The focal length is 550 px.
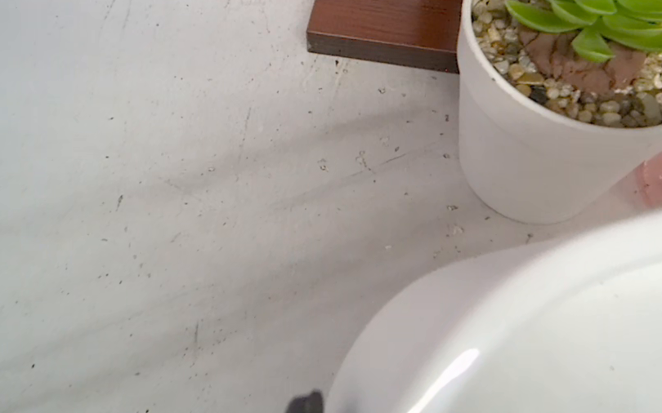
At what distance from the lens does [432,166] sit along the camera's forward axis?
26.7 centimetres

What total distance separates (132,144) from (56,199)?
4.1 cm

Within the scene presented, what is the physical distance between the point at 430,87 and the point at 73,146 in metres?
0.184

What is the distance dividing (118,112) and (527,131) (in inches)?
8.12

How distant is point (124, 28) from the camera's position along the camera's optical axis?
31.3 cm

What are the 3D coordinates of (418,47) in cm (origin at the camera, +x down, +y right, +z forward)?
(-8.0, 4.7, 28.1)

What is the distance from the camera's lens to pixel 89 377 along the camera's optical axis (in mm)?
231

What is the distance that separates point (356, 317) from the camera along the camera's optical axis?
23.7cm

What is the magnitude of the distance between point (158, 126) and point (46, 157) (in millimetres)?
55

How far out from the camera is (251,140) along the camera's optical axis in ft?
0.906

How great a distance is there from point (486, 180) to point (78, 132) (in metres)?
0.202

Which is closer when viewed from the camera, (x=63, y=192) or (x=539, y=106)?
(x=539, y=106)

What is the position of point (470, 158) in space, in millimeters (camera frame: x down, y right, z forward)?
(-21, 62, 243)

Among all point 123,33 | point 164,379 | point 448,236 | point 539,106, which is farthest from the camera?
point 123,33

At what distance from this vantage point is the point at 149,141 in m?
0.278

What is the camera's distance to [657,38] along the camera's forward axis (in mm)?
177

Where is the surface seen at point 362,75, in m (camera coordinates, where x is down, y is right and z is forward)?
(-0.068, 0.017, 0.292)

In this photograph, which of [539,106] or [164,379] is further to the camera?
[164,379]

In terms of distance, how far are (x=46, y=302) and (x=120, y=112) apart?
0.309ft

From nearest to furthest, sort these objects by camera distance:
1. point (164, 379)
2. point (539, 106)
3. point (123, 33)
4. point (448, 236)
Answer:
1. point (539, 106)
2. point (164, 379)
3. point (448, 236)
4. point (123, 33)

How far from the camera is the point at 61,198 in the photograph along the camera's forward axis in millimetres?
266

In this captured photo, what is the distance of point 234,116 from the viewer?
11.15 inches
